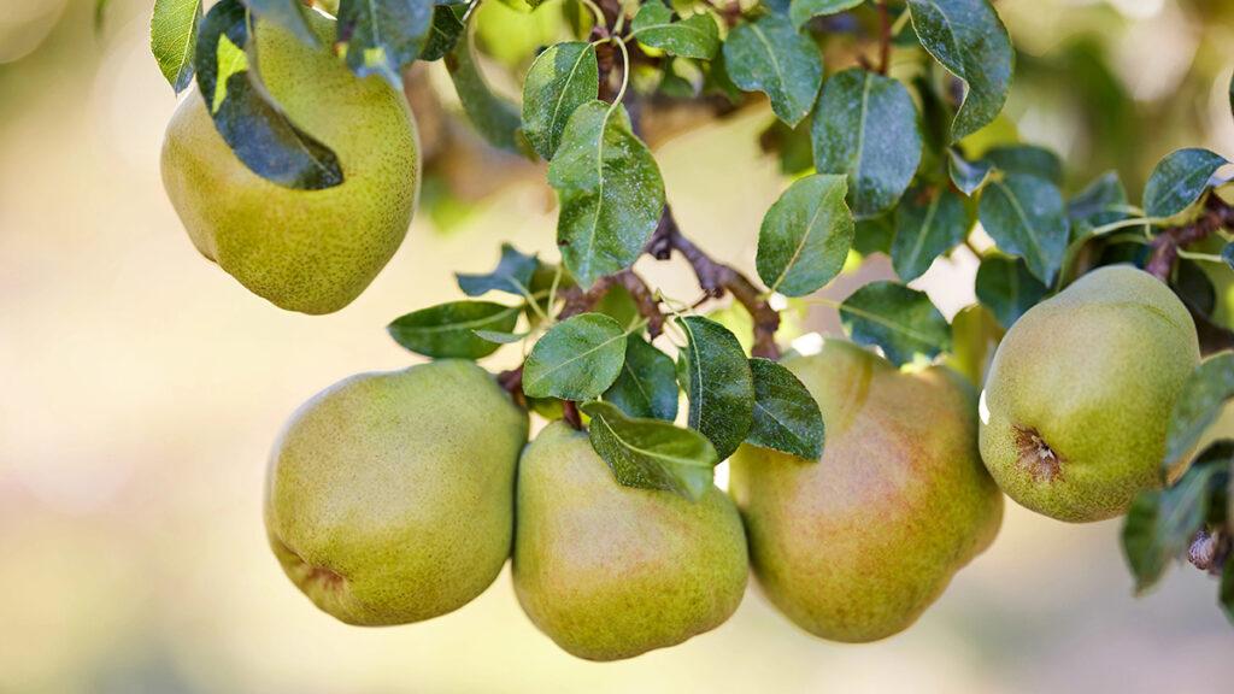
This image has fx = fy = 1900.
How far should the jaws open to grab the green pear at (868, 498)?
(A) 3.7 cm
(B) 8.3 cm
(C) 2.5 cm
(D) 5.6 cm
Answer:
B
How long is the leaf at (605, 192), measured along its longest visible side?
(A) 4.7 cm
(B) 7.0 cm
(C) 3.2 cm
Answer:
A
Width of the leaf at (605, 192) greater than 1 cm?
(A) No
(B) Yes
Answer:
B
